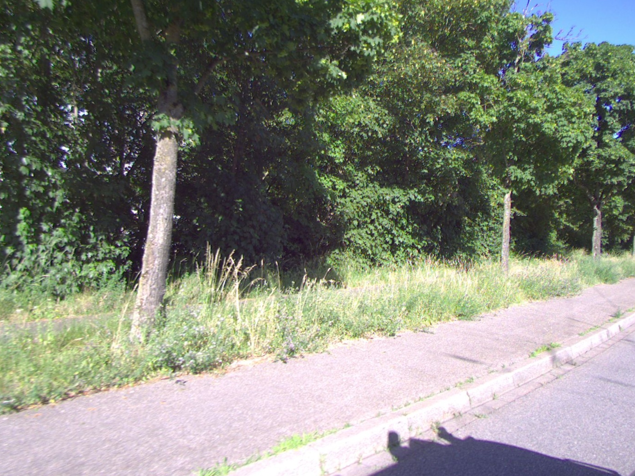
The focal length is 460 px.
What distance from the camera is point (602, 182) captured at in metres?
22.8

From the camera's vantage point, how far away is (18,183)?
7.86 m

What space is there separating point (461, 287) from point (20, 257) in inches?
337

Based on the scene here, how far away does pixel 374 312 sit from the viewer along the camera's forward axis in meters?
7.03

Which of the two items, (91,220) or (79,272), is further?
(91,220)

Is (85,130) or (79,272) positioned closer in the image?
(79,272)

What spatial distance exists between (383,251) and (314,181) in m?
4.12

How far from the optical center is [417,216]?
17.5 m

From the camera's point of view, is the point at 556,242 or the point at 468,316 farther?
the point at 556,242

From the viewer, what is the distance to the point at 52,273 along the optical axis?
7.53m

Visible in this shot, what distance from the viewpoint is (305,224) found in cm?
1498

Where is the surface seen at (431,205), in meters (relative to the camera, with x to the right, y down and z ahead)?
(4.27, -1.19, 17.52)

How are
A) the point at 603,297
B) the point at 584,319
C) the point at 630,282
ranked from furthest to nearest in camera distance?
the point at 630,282 → the point at 603,297 → the point at 584,319

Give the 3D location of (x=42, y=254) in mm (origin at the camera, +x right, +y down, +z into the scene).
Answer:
(-5041, 279, 8037)

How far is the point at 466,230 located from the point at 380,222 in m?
8.07

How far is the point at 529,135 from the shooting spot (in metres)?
12.9

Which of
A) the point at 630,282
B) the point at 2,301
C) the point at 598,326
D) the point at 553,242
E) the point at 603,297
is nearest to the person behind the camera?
the point at 2,301

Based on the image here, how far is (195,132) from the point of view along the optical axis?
17.8ft

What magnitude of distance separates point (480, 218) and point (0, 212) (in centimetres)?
2041

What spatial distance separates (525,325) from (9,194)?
9.07 m

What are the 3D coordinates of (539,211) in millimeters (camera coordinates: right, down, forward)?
(13192, -1513, 28222)

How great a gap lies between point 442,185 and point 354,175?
218 inches

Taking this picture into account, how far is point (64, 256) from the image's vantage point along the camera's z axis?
318 inches
